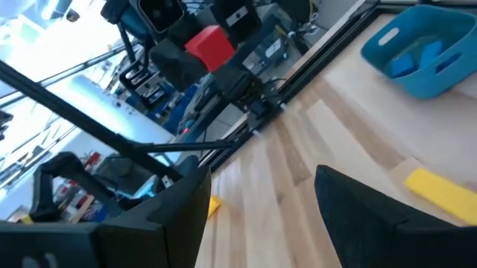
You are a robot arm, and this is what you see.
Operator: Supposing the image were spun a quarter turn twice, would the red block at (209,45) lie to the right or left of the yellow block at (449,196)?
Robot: Right.
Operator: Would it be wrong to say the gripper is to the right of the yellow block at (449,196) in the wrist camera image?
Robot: Yes.
